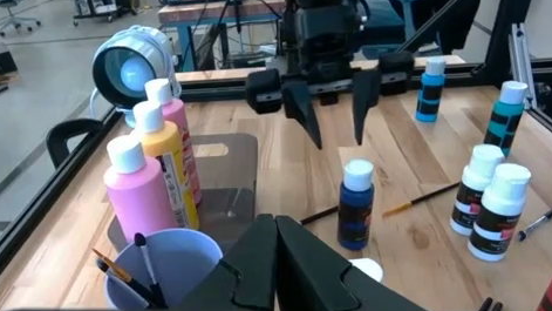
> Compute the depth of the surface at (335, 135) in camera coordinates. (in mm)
639
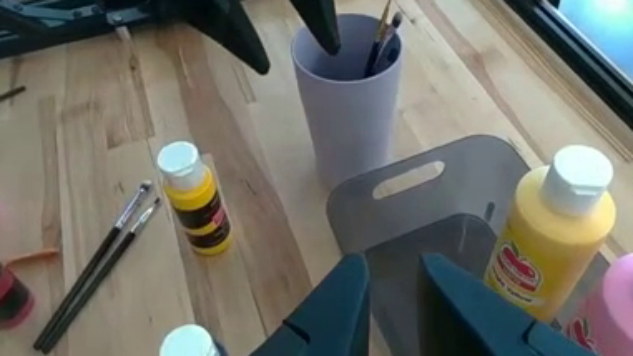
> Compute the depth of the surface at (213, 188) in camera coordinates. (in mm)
376
